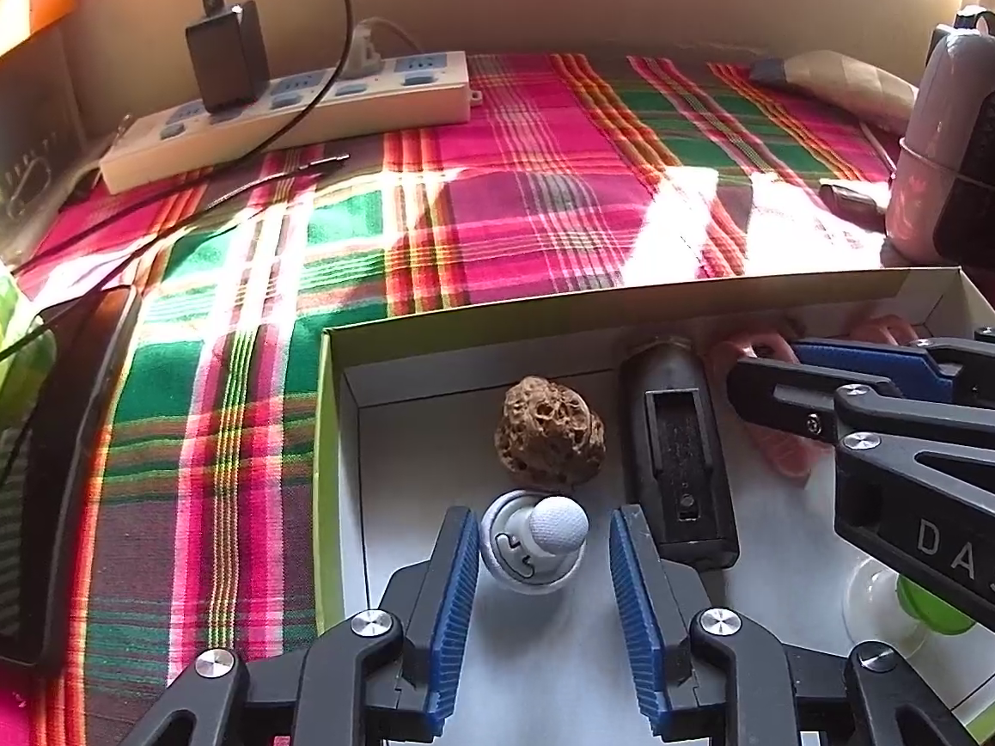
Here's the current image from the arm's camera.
Q1. Teleop here, how wide is the brown wrinkled nut so I can set the jaws, in millimetres? A rough figure will do.
A1. 27

Q2. The white power strip or the brown wrinkled nut, farther from camera?
A2. white power strip

